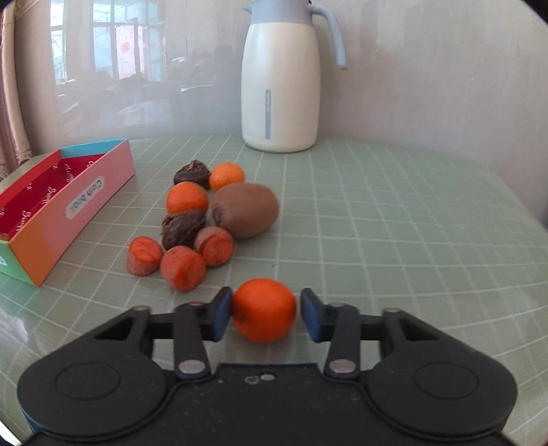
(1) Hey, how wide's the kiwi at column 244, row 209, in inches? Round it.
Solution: about 2 in
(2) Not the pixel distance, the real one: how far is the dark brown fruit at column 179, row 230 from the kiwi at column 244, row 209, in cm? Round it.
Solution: about 5 cm
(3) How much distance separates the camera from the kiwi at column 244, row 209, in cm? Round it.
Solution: about 20 cm
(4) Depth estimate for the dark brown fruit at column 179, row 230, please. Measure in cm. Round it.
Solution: about 19 cm
